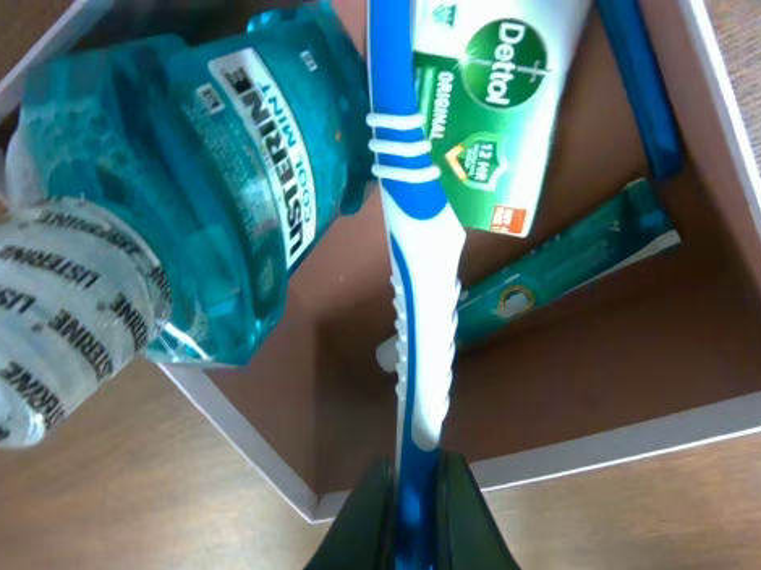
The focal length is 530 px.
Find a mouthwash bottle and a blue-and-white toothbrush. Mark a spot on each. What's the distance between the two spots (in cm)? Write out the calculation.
Mouthwash bottle: at (196, 156), depth: about 10.8 cm
Blue-and-white toothbrush: at (423, 227), depth: about 7.9 cm
Offset across the image: about 4.9 cm
Depth offset = 10.8 - 7.9 = 2.9 cm
Distance = sqrt(offset across the image^2 + depth offset^2) = sqrt(4.9^2 + 2.9^2) = 5.7 cm
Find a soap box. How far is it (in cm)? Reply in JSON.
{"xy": [494, 46], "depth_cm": 17.0}
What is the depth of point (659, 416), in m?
0.171
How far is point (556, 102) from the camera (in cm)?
17.8
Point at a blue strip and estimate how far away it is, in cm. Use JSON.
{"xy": [418, 462], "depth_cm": 8.4}
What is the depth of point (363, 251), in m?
0.253
